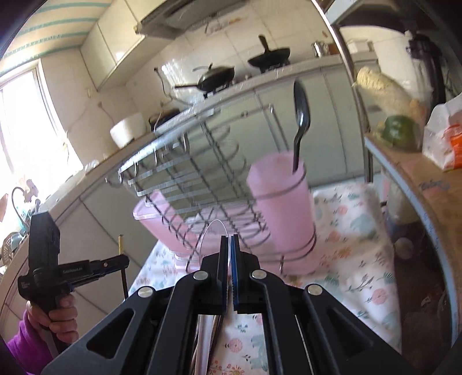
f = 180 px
- Do you know how wide the pink cup at (x=281, y=193) is?
- 5.4 centimetres
